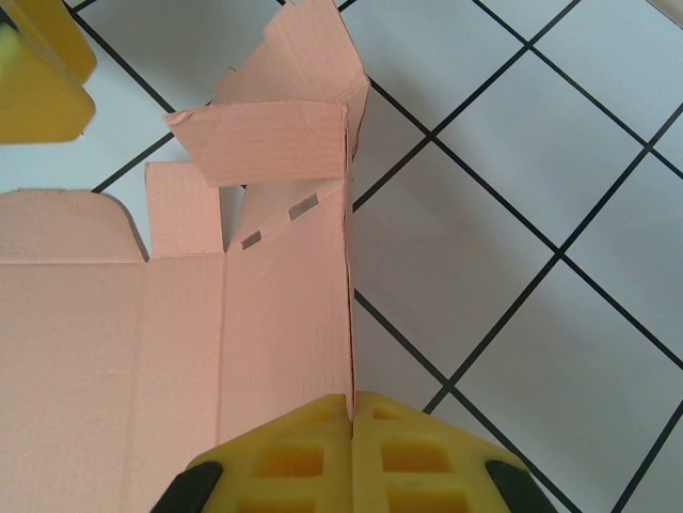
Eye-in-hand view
How far is the surface at 485,125 away from the surface at 390,215 (mm)? A rough figure will do.
86mm
What is the true 3D distance from the surface at 529,251 to the surface at 580,495 (mm)? A rough figure will do.
About 125mm, straight-line.
Tell me whether the surface at 30,263 is closer to the camera than the surface at 529,251. Yes or no?
Yes.
